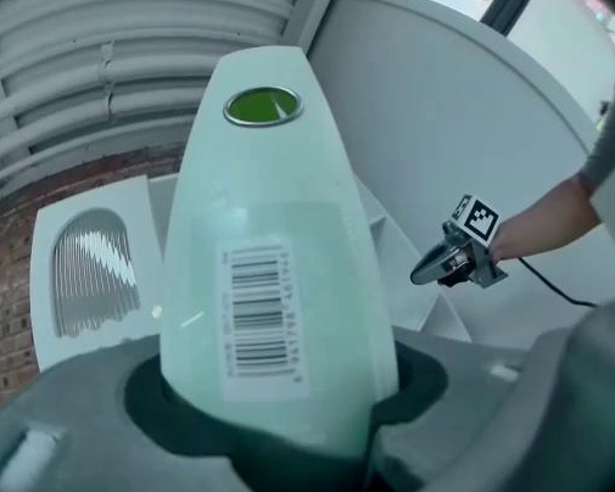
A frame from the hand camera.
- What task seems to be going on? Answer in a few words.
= Gripping a pale green bottle-like object
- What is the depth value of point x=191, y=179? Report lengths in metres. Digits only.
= 0.076
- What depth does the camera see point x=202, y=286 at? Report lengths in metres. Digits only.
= 0.062
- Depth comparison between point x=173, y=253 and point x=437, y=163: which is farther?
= point x=437, y=163
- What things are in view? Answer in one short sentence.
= A pale green container with a barcode, gripper jaws, a person's arm with a second gripper bearing square markers, a cable, a white panel with a ribbed arched inset, and a brick wall are in view.
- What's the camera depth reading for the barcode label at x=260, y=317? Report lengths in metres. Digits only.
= 0.060
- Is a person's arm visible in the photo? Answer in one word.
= Yes
